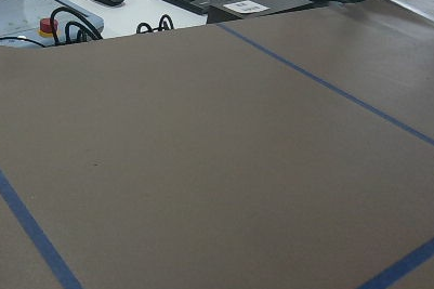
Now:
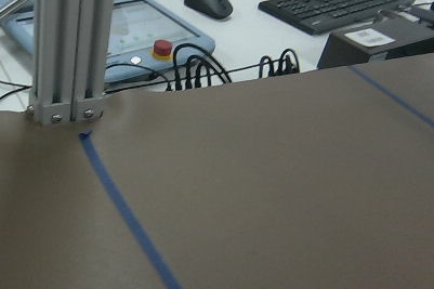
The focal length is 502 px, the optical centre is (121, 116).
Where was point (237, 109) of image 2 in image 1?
[102, 59]
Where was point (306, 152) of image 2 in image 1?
[163, 87]
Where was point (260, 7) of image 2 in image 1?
out of view
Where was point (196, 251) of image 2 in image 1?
[40, 166]
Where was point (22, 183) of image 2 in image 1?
out of view
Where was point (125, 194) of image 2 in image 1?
out of view
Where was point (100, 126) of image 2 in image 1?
out of view
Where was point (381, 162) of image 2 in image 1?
[233, 92]
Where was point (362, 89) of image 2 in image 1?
[225, 39]
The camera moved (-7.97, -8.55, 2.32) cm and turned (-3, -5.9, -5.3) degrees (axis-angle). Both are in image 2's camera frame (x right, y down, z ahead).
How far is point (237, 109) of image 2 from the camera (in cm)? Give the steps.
In image 1: (102, 59)
Lens distortion: small
With the camera's turn undone = (102, 59) rotated by (3, 5.9, 5.3) degrees = (160, 33)
Disparity in x = 160 - 237 = -77 px
Pixels from centre = 160 - 121 = 39 px
Depth = (focal length · move right - pixels from centre · move ahead) / disparity = (502 · (-7.97) - 39 · 2.32) / (-77) = (-4000.94 - 90.48) / (-77) = -4091.42 / (-77) = 53.1 cm
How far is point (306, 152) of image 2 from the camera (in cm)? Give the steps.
In image 1: (163, 87)
Lens distortion: small
With the camera's turn undone = (163, 87) rotated by (3, 5.9, 5.3) degrees = (220, 66)
Disparity in x = 220 - 306 = -86 px
Pixels from centre = 220 - 121 = 99 px
Depth = (focal length · move right - pixels from centre · move ahead) / disparity = (502 · (-7.97) - 99 · 2.32) / (-86) = (-4000.94 - 229.68) / (-86) = -4230.62 / (-86) = 49.2 cm
